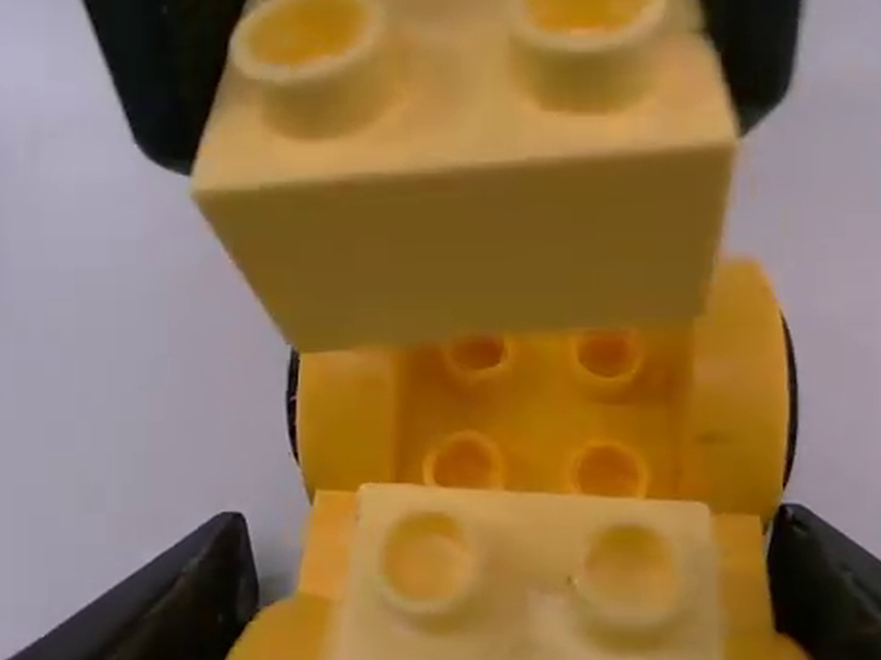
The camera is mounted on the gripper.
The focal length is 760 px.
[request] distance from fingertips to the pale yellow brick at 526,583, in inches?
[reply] 1.4 inches
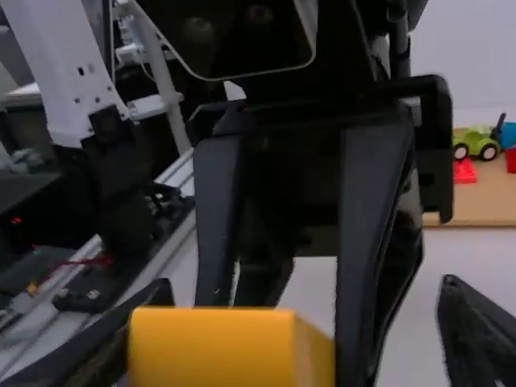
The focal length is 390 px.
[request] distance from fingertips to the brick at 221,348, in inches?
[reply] 1.2 inches
